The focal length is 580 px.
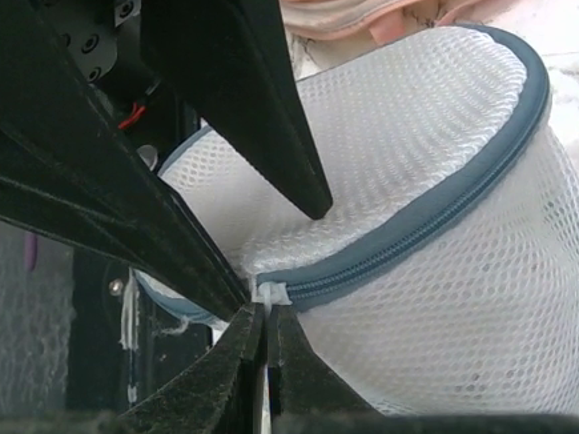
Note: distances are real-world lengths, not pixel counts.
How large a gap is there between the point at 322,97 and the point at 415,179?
69mm

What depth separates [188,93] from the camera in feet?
0.55

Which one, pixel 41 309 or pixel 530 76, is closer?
pixel 530 76

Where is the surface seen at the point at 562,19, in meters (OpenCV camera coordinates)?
(0.155, -0.112, 0.329)

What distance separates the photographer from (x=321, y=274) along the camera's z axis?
146mm

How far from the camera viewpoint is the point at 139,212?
0.13 m

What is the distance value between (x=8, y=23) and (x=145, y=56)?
0.07m

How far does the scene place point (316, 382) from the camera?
90 millimetres

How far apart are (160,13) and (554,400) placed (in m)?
0.17

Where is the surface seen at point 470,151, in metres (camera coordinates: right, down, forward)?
(0.049, -0.018, 0.156)

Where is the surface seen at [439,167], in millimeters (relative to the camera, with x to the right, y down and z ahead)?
(41, -13, 157)

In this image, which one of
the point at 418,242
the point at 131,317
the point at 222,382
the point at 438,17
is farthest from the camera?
the point at 131,317

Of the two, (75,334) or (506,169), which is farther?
(75,334)

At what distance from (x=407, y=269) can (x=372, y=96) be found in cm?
7.5

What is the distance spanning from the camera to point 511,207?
168 millimetres

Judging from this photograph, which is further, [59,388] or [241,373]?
[59,388]

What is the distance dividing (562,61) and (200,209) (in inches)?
9.38

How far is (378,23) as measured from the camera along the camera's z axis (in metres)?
0.36

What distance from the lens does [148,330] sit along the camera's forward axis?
1.280 ft

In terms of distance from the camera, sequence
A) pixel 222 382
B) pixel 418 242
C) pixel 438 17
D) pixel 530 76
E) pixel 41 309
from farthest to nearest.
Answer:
1. pixel 41 309
2. pixel 438 17
3. pixel 530 76
4. pixel 418 242
5. pixel 222 382

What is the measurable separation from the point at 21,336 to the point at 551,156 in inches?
16.48

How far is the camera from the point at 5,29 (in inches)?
3.75

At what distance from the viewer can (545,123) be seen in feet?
0.55
